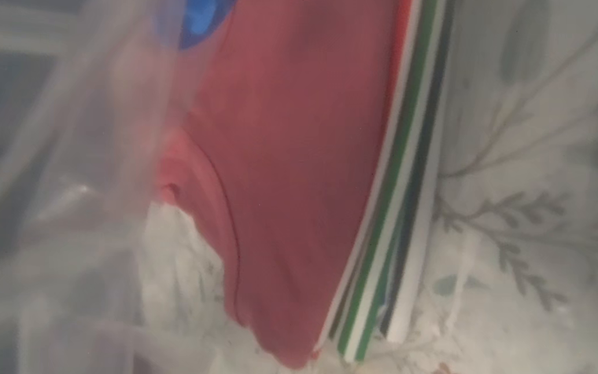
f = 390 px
- camera distance the surface at (x=15, y=41) minus the surface at (x=389, y=92) (mm): 497
- camera distance the surface at (x=218, y=134) minus the surface at (x=521, y=26) (mm): 110
- camera distance the surface at (x=206, y=189) minus the surface at (x=552, y=288) (mm): 127
